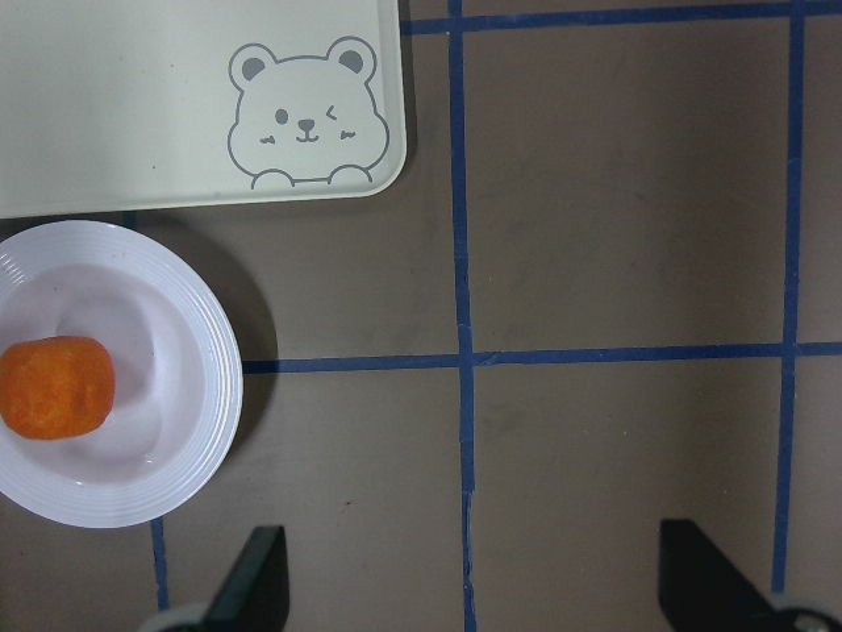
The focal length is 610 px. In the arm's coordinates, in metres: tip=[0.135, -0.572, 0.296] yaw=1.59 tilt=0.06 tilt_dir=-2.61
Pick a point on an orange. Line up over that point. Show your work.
Orange: pixel (57, 381)
Spot straight below the gripper: (453, 370)
Offset right in the image ≈ -0.259 m
Offset up in the image ≈ 0.009 m
Image right, in the arm's axes = (cos(yaw), sin(yaw)) = (cos(1.59), sin(1.59)) = (-0.019, 1.000)
Image up, in the arm's axes = (-sin(yaw), cos(yaw)) = (-1.000, -0.019)
Move = offset right * image right + offset up * image up = -0.259 * (-0.019, 1.000) + 0.009 * (-1.000, -0.019) = (-0.004, -0.259) m
New position = tip + move = (0.135, -0.572) + (-0.004, -0.259) = (0.131, -0.831) m
Length of the move = sqrt((-0.004)^2 + (-0.259)^2) = 0.259 m
Lined up before the move (within 0.02 m)? 0.259 >= 0.02, so no
